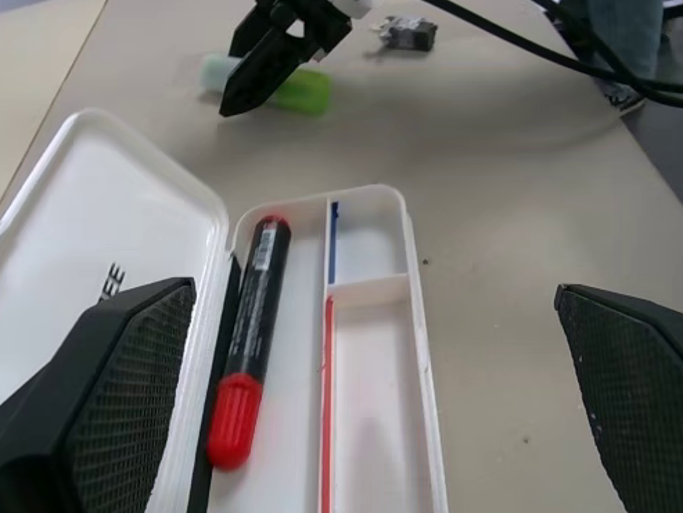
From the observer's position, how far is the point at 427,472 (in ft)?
0.607

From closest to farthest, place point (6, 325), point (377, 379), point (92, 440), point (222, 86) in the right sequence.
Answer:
point (92, 440) < point (6, 325) < point (377, 379) < point (222, 86)

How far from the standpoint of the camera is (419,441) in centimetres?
19.3

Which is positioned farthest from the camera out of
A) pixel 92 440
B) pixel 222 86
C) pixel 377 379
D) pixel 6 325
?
pixel 222 86

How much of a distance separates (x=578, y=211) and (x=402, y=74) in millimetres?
177

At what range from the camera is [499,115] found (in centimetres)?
32.7

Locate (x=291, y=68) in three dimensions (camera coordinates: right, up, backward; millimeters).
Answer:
(-32, 121, -353)

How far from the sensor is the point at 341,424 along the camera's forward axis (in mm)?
205

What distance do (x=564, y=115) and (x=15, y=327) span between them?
292mm

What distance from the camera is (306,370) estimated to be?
227 mm

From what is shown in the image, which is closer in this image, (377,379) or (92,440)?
(92,440)

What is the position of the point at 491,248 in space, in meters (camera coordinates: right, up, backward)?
(0.070, 0.004, -0.256)

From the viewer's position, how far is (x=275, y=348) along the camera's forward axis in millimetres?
239

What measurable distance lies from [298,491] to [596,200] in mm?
192

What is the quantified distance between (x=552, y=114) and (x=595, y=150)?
4.1 cm

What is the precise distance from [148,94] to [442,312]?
0.331 meters

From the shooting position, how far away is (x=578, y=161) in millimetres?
286

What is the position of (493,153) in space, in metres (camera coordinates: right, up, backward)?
(0.084, 0.057, -0.304)

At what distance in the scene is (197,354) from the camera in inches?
8.91

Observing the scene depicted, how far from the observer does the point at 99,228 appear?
0.220 metres

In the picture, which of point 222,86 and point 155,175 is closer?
point 155,175

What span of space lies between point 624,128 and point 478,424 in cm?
19.6

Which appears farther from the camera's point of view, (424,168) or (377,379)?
(424,168)
